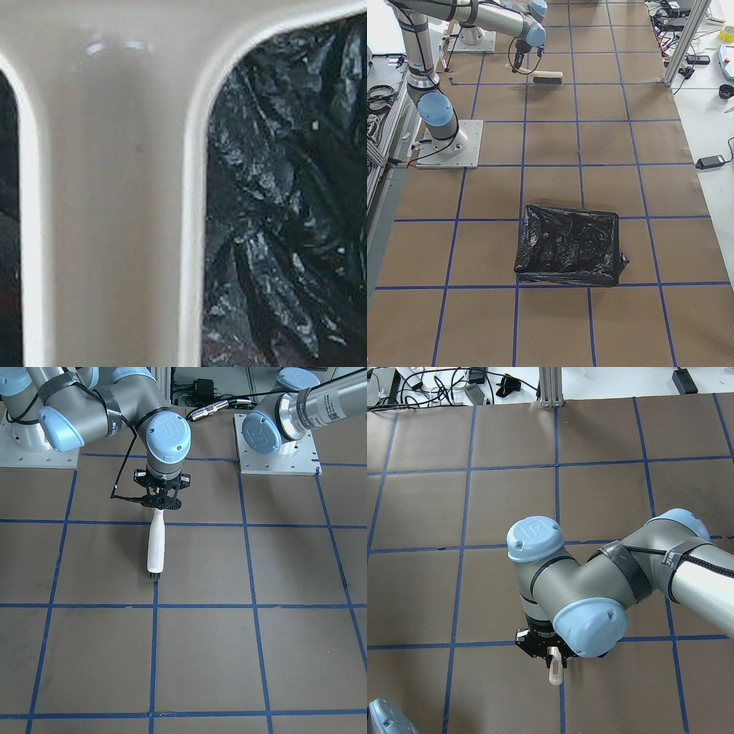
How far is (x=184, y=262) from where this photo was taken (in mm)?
136

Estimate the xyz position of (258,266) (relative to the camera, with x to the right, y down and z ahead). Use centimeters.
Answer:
(3.0, 3.4, 34.1)

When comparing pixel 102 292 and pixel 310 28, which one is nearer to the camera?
pixel 102 292

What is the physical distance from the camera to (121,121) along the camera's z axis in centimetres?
13.4

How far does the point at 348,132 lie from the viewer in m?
0.34

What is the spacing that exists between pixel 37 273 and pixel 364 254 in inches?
8.94

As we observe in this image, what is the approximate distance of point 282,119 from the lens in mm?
337

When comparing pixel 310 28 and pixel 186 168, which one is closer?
pixel 186 168

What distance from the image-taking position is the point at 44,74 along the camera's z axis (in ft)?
0.43

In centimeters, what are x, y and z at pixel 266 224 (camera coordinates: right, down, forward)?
(3.3, 1.7, 34.1)

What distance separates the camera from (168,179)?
0.440 feet

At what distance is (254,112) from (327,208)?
0.05 meters

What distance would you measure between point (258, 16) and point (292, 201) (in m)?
0.21

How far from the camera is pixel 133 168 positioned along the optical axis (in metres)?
0.13

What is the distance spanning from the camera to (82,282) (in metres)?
0.13

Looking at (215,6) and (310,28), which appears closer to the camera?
(215,6)

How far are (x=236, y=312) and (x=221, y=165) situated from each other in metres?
0.06

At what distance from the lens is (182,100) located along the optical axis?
134mm

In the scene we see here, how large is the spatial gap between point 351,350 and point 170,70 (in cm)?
23.4

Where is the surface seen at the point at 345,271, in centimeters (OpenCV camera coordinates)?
(6.4, 3.6, 34.0)

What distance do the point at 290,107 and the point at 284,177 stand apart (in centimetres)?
2.8
